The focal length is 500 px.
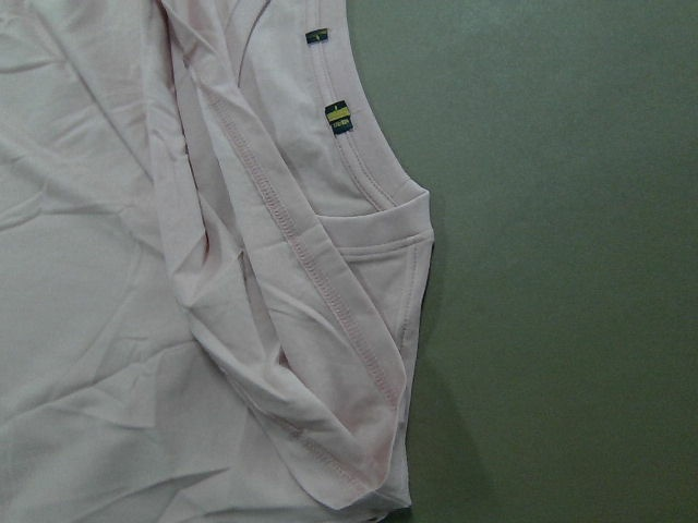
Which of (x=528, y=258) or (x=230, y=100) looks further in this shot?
(x=230, y=100)

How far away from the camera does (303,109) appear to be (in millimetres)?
275

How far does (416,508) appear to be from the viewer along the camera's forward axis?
0.235 meters

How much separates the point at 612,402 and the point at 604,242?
0.234 ft

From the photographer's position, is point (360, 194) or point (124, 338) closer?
point (360, 194)

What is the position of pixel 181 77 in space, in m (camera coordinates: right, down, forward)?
(-0.099, -0.107, 0.296)

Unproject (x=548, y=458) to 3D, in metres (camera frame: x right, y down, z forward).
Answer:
(0.088, 0.088, 0.224)

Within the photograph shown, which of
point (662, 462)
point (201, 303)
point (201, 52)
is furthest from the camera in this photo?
point (201, 52)

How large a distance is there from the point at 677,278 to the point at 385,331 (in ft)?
0.433

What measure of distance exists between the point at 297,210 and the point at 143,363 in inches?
4.72

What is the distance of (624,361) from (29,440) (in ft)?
1.038

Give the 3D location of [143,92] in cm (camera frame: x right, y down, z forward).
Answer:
(-12.3, -10.0, 30.1)

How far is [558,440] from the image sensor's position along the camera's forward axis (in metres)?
0.224

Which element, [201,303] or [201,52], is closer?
[201,303]

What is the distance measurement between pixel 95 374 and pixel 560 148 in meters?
0.274

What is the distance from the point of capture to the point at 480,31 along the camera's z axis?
0.844 ft

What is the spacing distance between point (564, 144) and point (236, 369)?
196 millimetres

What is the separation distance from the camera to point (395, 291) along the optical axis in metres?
0.249

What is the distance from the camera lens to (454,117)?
0.255 meters

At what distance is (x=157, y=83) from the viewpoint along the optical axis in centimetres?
29.7

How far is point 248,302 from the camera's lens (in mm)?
267

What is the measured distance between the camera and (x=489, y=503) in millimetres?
228

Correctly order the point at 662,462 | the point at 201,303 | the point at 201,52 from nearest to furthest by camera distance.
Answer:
1. the point at 662,462
2. the point at 201,303
3. the point at 201,52
